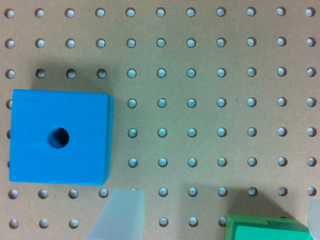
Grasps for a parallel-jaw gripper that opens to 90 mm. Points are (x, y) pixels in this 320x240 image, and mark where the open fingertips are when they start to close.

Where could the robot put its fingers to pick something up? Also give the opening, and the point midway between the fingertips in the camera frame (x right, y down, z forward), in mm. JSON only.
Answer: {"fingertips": [[62, 83], [75, 186]], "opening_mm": 85, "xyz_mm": [-75, 13, 252]}

